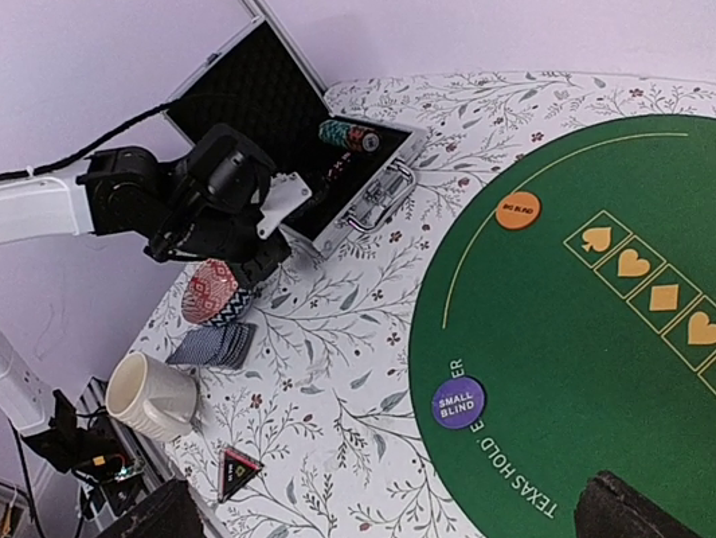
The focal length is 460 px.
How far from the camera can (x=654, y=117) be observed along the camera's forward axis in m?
0.426

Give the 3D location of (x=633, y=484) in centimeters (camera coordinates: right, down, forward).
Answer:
(19.4, 15.4, 26.0)

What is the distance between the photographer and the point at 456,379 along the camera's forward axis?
0.385 meters

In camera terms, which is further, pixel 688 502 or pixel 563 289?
pixel 563 289

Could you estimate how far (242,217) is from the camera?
459 mm

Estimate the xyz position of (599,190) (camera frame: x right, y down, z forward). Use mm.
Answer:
(245, -81, 417)

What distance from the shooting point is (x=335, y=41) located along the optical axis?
78.1 centimetres

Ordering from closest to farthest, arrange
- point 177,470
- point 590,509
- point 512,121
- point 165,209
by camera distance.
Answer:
point 590,509 < point 165,209 < point 177,470 < point 512,121

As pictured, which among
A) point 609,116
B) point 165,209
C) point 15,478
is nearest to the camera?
point 165,209

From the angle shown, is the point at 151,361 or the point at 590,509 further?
the point at 151,361

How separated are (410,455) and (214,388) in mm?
291

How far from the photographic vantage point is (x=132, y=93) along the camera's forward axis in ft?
2.250

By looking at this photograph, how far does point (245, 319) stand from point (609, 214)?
1.494ft

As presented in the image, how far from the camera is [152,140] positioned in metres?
0.740

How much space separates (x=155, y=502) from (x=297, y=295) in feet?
1.600

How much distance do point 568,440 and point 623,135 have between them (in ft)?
1.112

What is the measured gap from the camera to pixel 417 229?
52.4 centimetres

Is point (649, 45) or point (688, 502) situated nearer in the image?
point (688, 502)

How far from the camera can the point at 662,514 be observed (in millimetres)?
64

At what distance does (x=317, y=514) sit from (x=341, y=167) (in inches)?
18.04

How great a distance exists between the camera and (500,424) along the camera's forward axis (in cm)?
34.3

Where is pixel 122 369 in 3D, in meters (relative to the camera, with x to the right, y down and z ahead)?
(-0.308, 0.129, 0.537)

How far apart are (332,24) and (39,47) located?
50.7 cm
